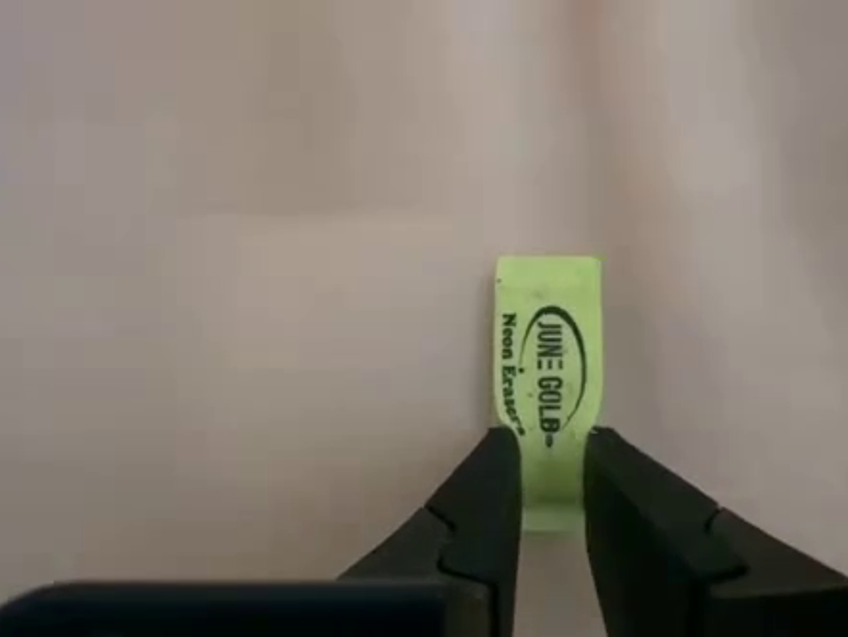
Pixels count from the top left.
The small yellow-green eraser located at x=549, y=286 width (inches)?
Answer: The estimated width of the small yellow-green eraser located at x=549, y=286 is 0.7 in.
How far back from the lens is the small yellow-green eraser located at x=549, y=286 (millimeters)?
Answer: The z-distance from the camera to the small yellow-green eraser located at x=549, y=286 is 102 mm.
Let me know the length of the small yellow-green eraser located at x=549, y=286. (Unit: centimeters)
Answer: The maximum extent of the small yellow-green eraser located at x=549, y=286 is roughly 4.4 cm.
